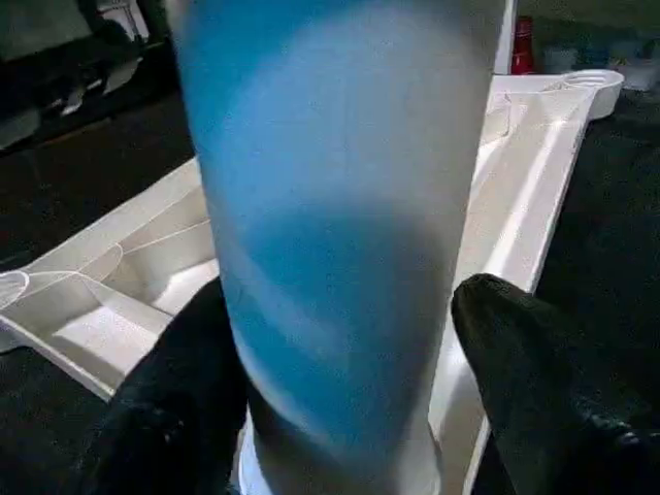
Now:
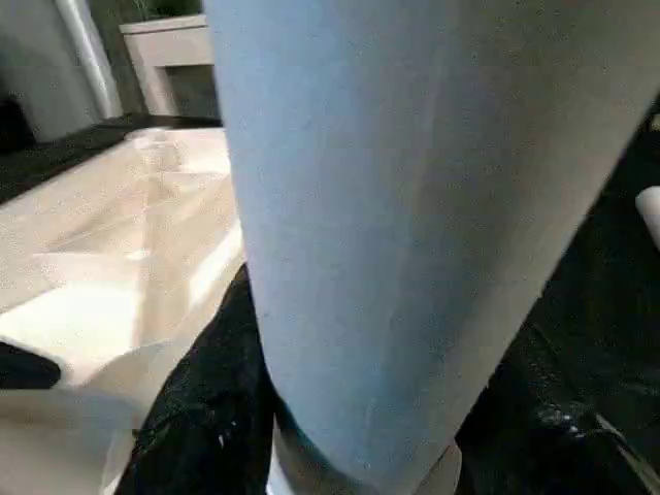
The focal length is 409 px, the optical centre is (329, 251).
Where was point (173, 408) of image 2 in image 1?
on the gripper
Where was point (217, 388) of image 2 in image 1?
on the gripper
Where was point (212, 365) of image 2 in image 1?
on the gripper
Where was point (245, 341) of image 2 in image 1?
on the gripper
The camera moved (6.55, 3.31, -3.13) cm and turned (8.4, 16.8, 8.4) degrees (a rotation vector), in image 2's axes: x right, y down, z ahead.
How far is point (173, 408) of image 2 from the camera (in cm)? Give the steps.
In image 1: it moves with the camera, so can't triangulate
Depth by eye ~ 5.9 cm
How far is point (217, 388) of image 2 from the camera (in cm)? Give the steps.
In image 1: it moves with the camera, so can't triangulate
Depth by eye ~ 6.3 cm
